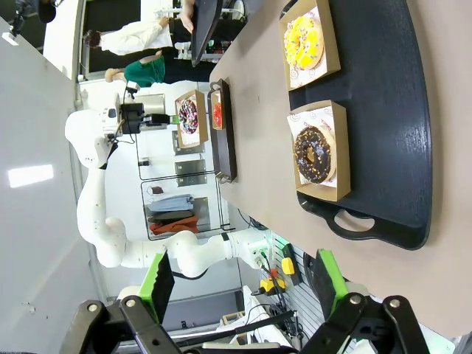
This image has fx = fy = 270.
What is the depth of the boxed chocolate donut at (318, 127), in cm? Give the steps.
Real size ≈ 14.8 cm
Edges: (315, 102), (326, 199)
Size in the image = √((326 - 315)² + (199 - 102)²) = 98 px
Depth = focal length · real size / size in the image = 270 · 14.8 / 98 = 40.8 cm
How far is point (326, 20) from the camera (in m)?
0.334
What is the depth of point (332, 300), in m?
0.098
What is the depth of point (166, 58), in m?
2.719
